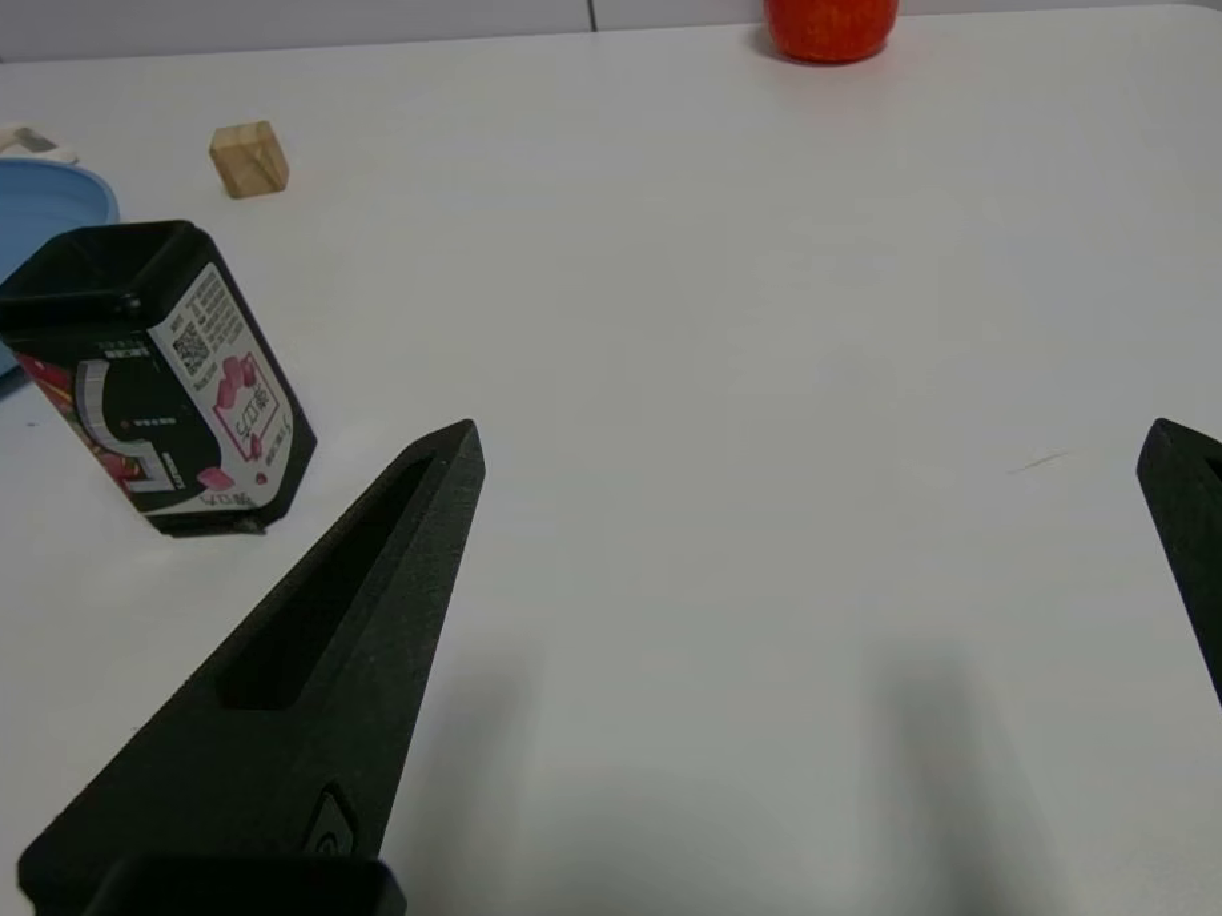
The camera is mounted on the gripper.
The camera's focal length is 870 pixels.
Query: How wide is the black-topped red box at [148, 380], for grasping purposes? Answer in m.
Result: 0.05 metres.
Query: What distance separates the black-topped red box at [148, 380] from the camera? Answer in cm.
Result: 22 centimetres.
